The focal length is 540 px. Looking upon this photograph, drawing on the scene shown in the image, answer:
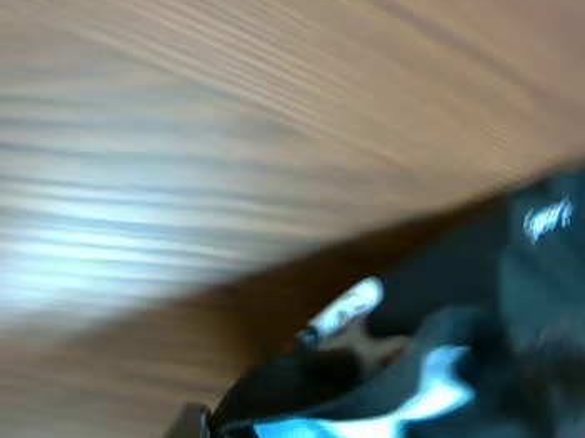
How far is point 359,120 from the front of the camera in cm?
28.7

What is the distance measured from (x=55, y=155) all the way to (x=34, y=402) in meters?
0.095

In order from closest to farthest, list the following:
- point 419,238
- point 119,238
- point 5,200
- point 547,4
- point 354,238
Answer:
point 5,200 < point 119,238 < point 354,238 < point 419,238 < point 547,4

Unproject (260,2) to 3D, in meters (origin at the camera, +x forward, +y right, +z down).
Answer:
(0.260, -0.016, -0.102)

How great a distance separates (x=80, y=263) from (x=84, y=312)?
19 mm

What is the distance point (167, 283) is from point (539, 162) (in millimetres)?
258

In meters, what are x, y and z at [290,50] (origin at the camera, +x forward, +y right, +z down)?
(0.267, -0.002, -0.081)

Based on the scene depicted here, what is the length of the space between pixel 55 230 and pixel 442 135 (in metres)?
0.218

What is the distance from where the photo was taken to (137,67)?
22.3cm

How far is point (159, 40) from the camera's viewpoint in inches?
9.04

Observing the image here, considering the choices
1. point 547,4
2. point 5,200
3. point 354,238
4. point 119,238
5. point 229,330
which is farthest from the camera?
point 547,4

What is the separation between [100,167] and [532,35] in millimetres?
294

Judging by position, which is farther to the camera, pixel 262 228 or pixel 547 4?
pixel 547 4

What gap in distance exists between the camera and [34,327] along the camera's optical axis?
0.627ft

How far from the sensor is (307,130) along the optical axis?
0.881 feet

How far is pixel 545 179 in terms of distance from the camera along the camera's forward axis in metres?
0.366

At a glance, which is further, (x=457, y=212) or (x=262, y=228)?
(x=457, y=212)

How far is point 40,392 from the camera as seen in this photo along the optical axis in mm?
190

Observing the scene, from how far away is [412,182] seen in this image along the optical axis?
304 millimetres

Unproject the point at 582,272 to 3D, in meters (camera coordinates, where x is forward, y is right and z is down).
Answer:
(0.370, 0.181, 0.034)

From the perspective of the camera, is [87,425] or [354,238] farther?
[354,238]

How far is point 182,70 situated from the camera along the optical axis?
9.23 inches

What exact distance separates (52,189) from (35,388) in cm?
7.6
